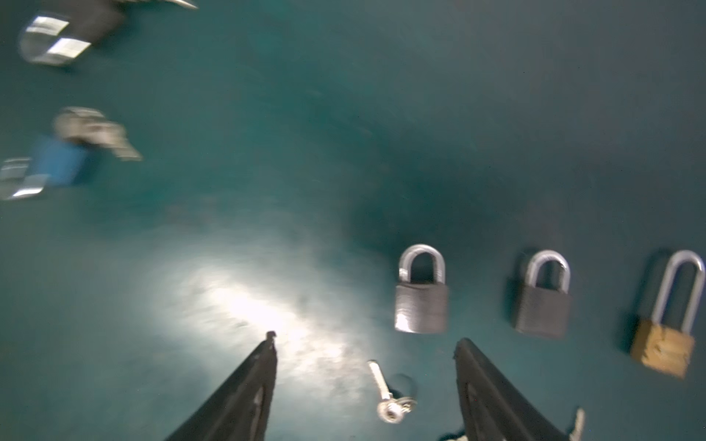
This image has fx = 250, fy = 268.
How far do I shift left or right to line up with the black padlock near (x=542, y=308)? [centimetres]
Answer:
Best guess: 11.2 cm right.
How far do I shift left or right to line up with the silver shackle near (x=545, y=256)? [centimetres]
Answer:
Best guess: 11.6 cm right.
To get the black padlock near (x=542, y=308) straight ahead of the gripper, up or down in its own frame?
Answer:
Go down.
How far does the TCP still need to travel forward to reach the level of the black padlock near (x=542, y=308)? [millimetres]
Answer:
Close to 51 mm.
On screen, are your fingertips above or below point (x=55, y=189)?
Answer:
The fingertips appear below point (x=55, y=189) in the picture.
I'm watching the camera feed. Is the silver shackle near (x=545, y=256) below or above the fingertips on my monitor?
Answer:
In the photo, the silver shackle near (x=545, y=256) is above the fingertips.
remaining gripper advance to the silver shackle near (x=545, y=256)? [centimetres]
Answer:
Approximately 6.8 cm.
